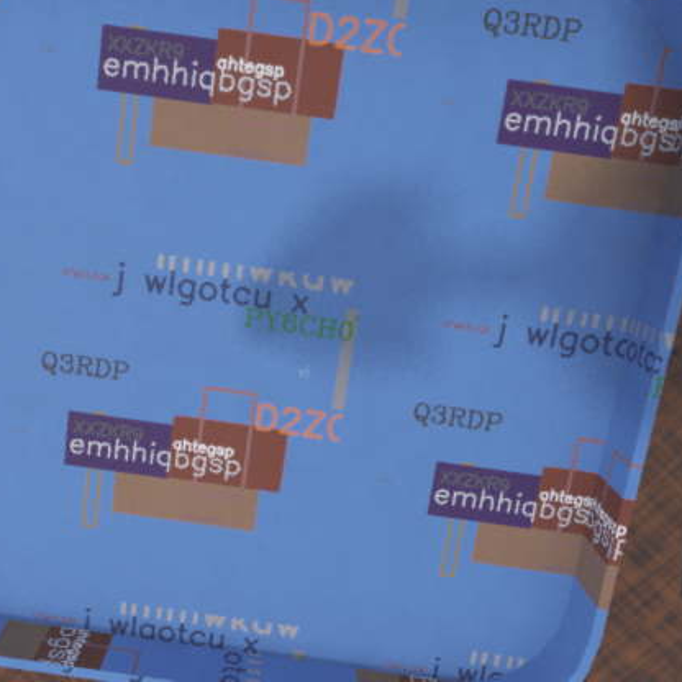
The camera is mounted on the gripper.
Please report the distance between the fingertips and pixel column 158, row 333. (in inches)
About 4.2 in.
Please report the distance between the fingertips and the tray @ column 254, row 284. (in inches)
About 4.0 in.
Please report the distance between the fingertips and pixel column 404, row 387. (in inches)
About 4.2 in.
